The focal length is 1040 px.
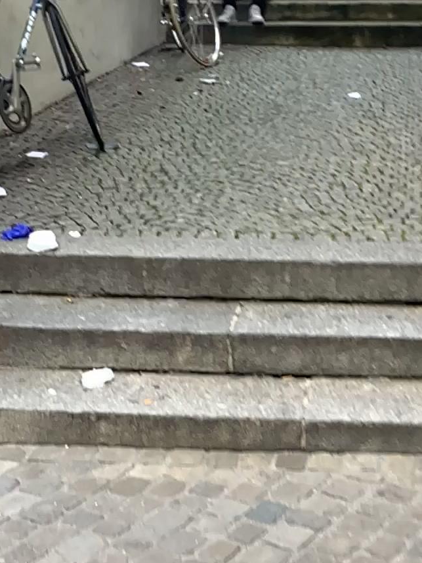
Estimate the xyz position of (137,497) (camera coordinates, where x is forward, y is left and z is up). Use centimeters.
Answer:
(270, 19, -57)

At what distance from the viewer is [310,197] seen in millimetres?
4218

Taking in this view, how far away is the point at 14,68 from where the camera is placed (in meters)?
4.78

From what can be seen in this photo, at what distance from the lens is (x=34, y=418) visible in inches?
121

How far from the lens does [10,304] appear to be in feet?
11.0

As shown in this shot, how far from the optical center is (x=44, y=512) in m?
2.64

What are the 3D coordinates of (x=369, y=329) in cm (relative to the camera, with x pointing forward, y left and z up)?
(313, -48, -15)

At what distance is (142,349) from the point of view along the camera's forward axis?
10.6ft

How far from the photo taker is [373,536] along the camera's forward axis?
8.14 ft

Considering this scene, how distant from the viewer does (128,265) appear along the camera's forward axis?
11.3 feet

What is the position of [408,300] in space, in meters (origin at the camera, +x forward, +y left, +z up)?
(3.33, -0.64, -0.06)

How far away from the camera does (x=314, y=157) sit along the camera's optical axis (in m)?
4.75
